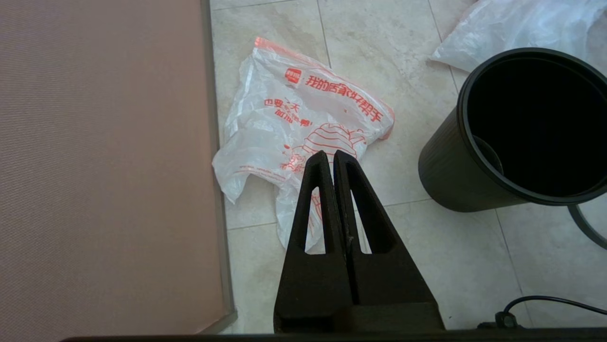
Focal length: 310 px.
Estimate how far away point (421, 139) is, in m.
0.734
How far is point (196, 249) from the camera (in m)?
0.523
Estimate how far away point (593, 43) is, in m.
0.778
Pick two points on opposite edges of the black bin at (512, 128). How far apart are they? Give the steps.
Real size ≈ 24.7 cm
Edges: (512, 50), (512, 204)
Size in pixels = 204 − 50 = 154 px
